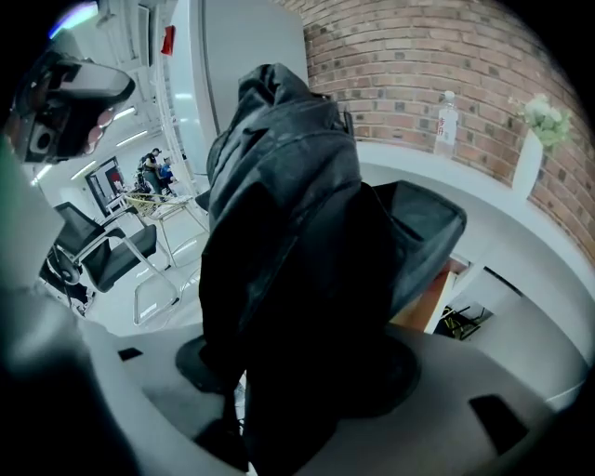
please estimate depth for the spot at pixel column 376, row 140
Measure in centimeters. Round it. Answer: Maybe 50 centimeters.
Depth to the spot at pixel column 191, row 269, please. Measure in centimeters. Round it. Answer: That's 96 centimeters.
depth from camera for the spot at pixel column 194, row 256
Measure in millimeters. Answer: The depth is 1070 millimeters.
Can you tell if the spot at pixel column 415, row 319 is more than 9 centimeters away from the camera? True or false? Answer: True
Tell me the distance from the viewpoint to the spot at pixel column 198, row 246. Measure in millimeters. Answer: I'd estimate 1164 millimeters.
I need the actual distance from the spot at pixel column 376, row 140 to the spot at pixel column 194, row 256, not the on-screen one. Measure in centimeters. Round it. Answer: Somewhere around 149 centimeters.
